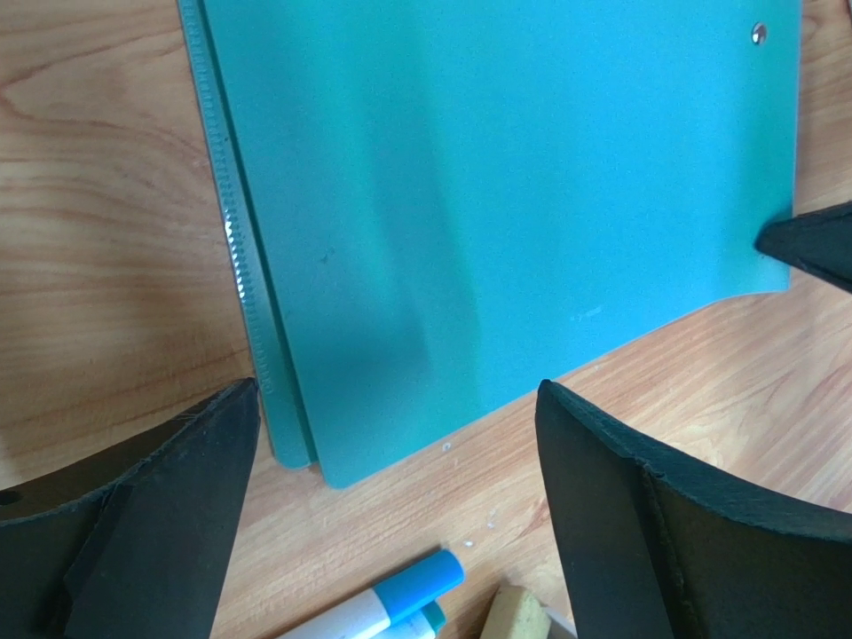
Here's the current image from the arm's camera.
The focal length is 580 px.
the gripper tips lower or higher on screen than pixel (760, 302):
lower
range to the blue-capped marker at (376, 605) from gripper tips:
0.07 metres
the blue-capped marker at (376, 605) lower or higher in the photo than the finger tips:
lower
